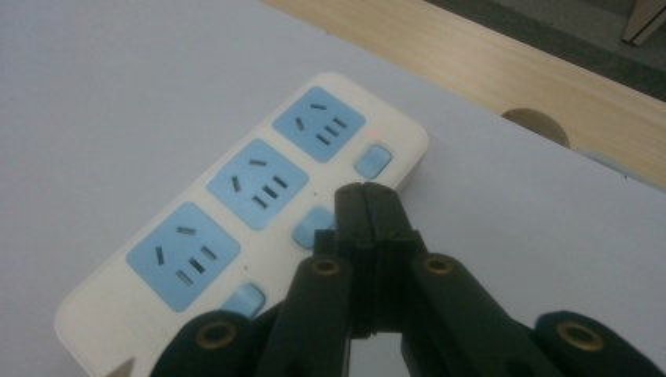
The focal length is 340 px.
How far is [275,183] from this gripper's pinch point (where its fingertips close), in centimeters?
5.3

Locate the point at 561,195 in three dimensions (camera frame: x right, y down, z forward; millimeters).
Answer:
(128, 4, 190)

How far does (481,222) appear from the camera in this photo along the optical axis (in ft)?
0.595

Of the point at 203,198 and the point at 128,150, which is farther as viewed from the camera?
the point at 128,150

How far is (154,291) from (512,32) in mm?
1440

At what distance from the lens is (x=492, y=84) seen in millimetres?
252

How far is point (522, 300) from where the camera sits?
0.165 metres

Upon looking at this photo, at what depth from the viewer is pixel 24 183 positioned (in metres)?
0.181

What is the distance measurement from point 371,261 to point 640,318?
0.552 ft

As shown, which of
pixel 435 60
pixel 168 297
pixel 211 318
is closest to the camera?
pixel 211 318

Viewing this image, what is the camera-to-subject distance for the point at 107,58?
21.9 centimetres

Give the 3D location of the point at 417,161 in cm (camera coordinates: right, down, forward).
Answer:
(4.0, -1.3, 16.1)

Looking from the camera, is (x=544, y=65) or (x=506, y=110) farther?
(x=544, y=65)

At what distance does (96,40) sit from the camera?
0.225 meters

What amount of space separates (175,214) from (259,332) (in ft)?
0.324

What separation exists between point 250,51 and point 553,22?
144.4 cm

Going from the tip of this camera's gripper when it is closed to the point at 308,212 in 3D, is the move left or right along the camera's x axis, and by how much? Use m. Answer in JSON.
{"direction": "left", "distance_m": 0.019}

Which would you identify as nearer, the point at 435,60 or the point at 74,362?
the point at 74,362

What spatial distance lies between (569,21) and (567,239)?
146.8 cm

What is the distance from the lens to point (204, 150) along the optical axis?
0.633 ft

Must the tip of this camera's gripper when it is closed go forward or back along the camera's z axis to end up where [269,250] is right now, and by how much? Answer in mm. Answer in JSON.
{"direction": "forward", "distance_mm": 27}

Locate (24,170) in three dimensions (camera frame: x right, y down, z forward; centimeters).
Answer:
(-16.7, -1.0, 18.3)

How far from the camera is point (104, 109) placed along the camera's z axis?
0.663 ft

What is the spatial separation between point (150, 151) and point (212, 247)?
3.44 inches

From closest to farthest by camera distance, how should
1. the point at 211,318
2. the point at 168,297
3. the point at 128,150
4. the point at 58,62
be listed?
the point at 211,318
the point at 168,297
the point at 128,150
the point at 58,62

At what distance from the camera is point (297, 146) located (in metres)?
0.160

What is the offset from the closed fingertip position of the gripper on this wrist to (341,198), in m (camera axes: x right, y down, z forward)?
(-0.006, -0.003, -0.006)
